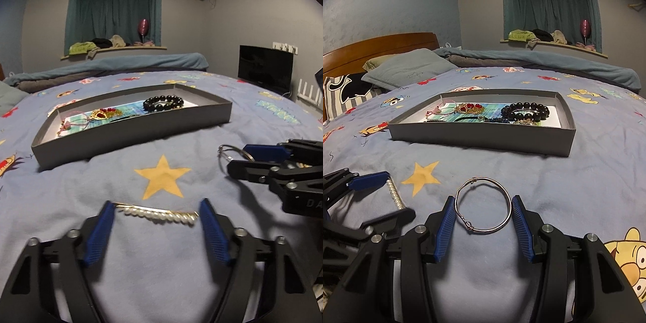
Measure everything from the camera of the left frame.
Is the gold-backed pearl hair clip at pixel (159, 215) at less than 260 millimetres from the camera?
Yes
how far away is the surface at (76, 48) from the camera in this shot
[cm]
144.7 centimetres
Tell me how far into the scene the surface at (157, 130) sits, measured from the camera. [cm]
18.5 centimetres
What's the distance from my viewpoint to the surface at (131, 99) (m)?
0.328 metres
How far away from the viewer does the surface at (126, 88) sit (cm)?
51.1 centimetres
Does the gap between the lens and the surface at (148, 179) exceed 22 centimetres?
No
